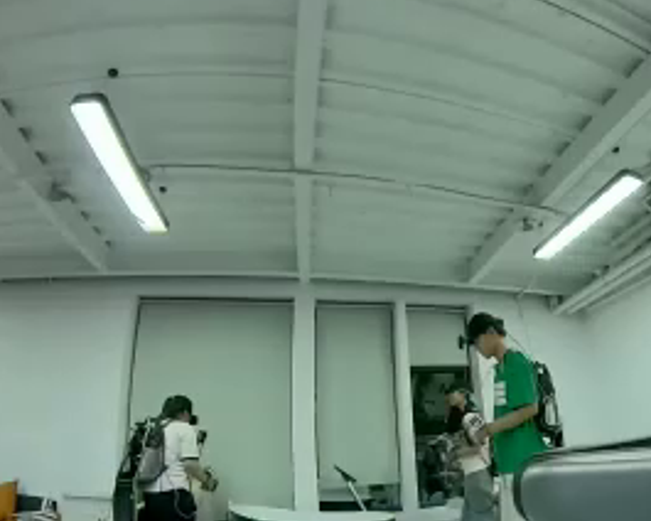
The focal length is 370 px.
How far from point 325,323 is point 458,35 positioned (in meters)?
2.850

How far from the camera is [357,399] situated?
11.435 feet

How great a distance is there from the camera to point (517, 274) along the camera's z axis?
12.248 feet

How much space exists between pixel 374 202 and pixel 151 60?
1.792m

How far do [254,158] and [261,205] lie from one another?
0.531m

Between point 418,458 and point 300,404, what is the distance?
1278mm

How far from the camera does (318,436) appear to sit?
3311 millimetres

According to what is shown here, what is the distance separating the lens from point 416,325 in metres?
3.875

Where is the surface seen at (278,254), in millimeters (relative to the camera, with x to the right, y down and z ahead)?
(-460, -64, 3844)

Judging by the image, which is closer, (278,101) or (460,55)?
(460,55)

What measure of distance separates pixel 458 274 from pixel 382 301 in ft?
2.883

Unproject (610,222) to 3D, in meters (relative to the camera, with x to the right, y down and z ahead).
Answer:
(2.546, -0.489, 2.798)

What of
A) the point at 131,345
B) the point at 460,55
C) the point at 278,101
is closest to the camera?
the point at 460,55

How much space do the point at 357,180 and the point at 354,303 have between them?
1760mm

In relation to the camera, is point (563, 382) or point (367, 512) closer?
point (367, 512)

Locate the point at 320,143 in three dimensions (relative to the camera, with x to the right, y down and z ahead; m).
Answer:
(-0.049, -0.766, 2.538)

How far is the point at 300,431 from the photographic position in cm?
322.4

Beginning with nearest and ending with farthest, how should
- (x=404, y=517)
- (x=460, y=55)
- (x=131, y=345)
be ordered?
1. (x=460, y=55)
2. (x=404, y=517)
3. (x=131, y=345)

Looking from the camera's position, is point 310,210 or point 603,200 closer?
point 603,200

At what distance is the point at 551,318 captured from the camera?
12.670 feet

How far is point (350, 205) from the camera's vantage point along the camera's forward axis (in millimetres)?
3067

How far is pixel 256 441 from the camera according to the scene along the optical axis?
3.288 metres

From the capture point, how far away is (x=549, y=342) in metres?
3.690
